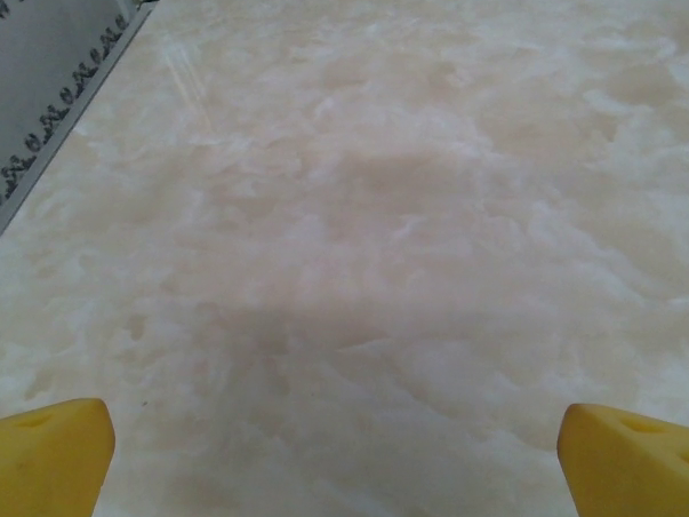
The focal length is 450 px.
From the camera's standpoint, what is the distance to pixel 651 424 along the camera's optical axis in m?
0.082

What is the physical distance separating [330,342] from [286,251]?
0.177 feet

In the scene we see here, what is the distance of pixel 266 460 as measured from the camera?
0.167 meters

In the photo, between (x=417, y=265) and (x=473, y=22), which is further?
(x=473, y=22)

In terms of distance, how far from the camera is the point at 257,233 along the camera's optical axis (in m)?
0.228

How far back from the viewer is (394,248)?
0.213 meters

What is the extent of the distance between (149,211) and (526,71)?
0.235 meters

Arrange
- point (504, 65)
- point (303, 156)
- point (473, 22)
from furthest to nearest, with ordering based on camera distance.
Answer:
1. point (473, 22)
2. point (504, 65)
3. point (303, 156)

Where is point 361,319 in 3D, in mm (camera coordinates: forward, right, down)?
(195, 7, 26)

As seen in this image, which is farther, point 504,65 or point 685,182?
point 504,65

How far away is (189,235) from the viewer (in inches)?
9.19

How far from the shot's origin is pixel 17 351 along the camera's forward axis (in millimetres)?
207

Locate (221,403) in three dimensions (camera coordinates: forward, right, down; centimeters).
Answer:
(18.2, -5.1, 5.9)

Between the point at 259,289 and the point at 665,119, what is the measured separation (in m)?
0.226

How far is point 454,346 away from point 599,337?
0.185 ft

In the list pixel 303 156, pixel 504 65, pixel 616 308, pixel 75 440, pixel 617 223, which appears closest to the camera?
pixel 75 440

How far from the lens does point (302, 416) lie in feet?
0.574

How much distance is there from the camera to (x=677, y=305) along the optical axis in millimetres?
182

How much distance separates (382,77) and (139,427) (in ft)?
0.780

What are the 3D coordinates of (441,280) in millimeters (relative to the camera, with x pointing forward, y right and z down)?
(201, 43, 10)

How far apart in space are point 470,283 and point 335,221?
0.237 feet

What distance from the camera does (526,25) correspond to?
11.70 inches

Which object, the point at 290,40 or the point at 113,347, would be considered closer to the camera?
the point at 113,347
